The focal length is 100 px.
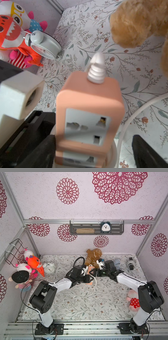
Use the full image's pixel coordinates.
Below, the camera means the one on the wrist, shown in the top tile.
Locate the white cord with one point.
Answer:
(112,151)

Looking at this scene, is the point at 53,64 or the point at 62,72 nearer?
the point at 62,72

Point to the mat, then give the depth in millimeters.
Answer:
(158, 120), 175 millimeters

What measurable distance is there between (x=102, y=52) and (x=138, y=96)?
17.2cm

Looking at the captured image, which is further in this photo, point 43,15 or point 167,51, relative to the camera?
point 43,15

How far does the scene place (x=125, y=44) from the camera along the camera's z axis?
152mm

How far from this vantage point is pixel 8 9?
0.465 metres

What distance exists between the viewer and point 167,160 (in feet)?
0.502

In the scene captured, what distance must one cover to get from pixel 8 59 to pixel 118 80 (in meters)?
0.503

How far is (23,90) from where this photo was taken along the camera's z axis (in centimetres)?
8.3

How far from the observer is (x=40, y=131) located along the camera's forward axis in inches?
5.63

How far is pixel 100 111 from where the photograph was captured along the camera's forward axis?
2.73 inches

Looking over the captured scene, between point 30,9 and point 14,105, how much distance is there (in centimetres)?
65.3

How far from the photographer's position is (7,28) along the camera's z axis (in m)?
0.410

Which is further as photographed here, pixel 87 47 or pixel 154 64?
pixel 87 47

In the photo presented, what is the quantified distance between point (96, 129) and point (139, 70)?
0.199 metres

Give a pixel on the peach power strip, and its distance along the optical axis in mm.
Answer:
[88,105], 69 mm

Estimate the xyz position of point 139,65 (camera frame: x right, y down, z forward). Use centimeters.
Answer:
(13.3, -4.2, 22.5)

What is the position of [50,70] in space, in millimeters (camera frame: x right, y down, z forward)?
(-156, -58, 499)

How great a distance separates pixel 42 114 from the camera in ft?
0.538
